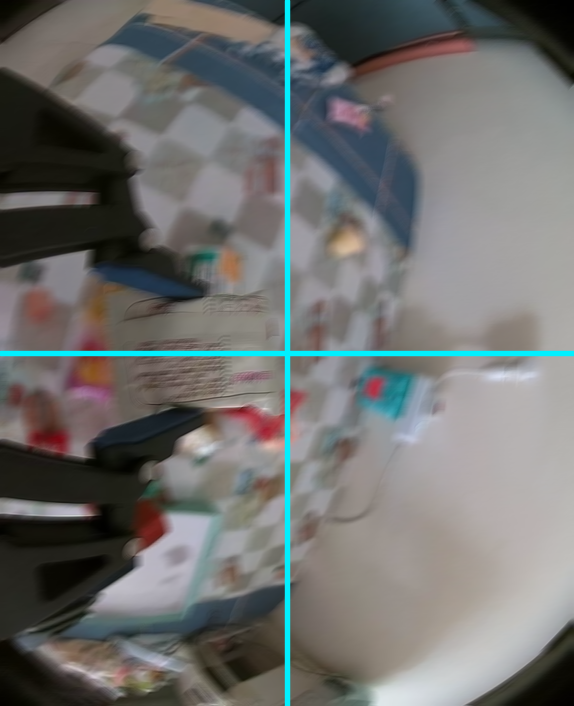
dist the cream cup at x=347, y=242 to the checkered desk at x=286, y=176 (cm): 12.6
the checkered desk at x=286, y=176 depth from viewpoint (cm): 30.6
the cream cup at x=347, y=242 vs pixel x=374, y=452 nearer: cream cup at x=347, y=242
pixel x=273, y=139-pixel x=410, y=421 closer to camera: pixel x=273, y=139
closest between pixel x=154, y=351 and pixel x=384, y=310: pixel x=154, y=351
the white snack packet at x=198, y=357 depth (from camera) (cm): 10.9
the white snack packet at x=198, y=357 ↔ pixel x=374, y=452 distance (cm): 48.8
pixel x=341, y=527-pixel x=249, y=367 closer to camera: pixel x=249, y=367
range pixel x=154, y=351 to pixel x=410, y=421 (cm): 41.5
